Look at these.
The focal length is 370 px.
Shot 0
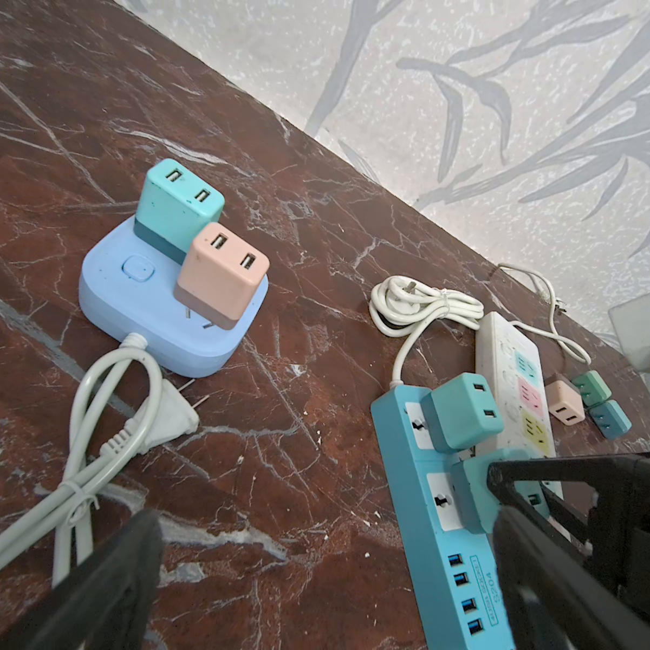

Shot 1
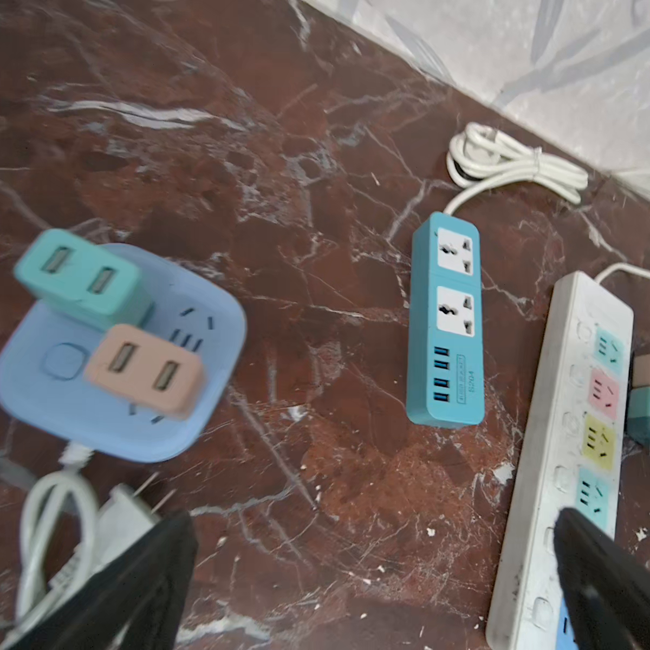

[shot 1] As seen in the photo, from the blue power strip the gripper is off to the left.
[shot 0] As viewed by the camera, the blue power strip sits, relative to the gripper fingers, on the right.
